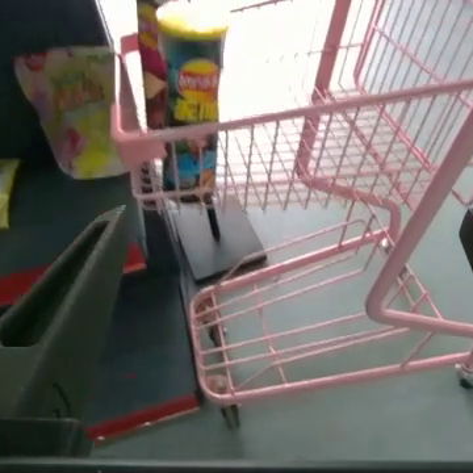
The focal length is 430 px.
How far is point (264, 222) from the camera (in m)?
1.43
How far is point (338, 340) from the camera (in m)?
1.05
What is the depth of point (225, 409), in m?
0.91
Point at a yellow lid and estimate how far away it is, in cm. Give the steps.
Position in the image: (191, 20)
Edges: (158, 20), (227, 20)
Apparent size = 227 − 158 = 69 px
True size ≈ 6.2 cm
Depth = focal length × true size / apparent size = 430 × 6.2 / 69 = 38.6 cm
